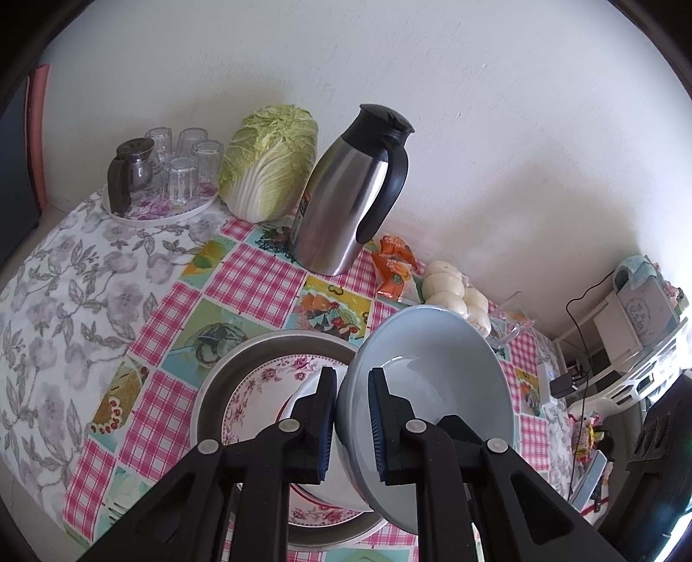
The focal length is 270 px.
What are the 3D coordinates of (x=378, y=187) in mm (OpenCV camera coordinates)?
(38, -156, 330)

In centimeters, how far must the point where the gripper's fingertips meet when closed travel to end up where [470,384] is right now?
7.9

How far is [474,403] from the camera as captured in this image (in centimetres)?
14.5

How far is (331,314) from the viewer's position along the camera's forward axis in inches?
15.55

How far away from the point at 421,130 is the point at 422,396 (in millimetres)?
466

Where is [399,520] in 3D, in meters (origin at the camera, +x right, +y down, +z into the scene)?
(0.019, 0.083, 0.075)

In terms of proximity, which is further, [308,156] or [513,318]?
[513,318]

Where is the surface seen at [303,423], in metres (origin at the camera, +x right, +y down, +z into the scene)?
(-0.015, 0.039, 0.080)

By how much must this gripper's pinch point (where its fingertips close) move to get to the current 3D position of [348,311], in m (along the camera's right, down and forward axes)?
(-0.003, -0.023, 0.282)

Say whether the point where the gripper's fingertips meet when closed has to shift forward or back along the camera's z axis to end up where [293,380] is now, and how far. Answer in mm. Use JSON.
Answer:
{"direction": "forward", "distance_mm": 143}

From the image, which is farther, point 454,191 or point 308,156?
point 454,191

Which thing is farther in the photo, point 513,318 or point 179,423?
point 513,318

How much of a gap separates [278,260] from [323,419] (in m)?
0.369

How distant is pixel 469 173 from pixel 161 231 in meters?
0.578

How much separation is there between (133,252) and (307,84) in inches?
16.51

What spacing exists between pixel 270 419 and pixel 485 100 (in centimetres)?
59.0

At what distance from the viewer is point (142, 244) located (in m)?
0.318

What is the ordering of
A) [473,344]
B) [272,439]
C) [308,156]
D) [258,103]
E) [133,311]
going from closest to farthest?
[272,439] → [473,344] → [133,311] → [308,156] → [258,103]

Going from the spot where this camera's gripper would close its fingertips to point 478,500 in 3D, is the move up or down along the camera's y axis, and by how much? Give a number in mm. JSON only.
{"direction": "down", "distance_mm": 25}

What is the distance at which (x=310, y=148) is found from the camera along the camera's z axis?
1.128 feet

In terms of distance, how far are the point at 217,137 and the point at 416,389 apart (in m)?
0.613

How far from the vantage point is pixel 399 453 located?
70 millimetres

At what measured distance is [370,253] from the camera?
526 mm

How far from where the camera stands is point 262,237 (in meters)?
0.433

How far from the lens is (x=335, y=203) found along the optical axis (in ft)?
1.141

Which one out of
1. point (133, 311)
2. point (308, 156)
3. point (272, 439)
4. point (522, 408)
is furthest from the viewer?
point (522, 408)

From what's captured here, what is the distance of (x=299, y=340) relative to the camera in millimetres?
281
